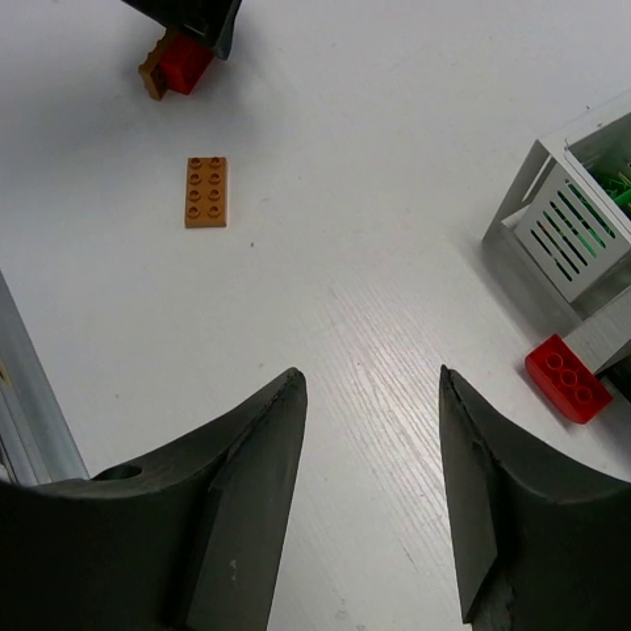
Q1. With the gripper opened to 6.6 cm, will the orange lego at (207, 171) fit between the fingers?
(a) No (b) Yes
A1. b

